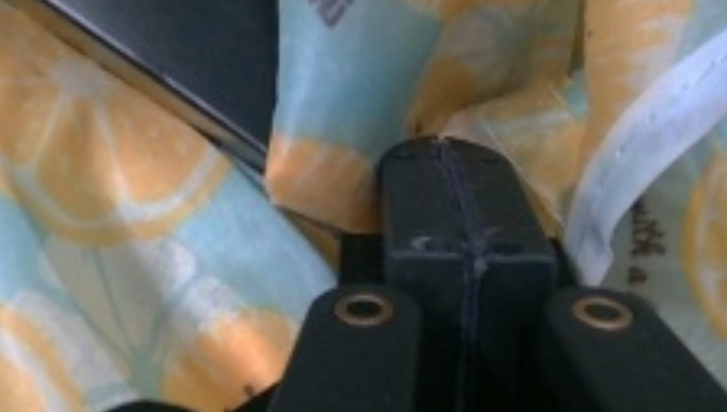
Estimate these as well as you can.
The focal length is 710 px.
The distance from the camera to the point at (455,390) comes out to 8.4 cm.
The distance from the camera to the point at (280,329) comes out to 10.8 cm.
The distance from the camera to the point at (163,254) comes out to 11.6 cm.
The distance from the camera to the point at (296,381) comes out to 6.4 cm.
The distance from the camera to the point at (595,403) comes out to 6.2 cm.
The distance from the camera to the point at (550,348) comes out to 7.2 cm.
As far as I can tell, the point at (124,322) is 11.3 cm from the camera.
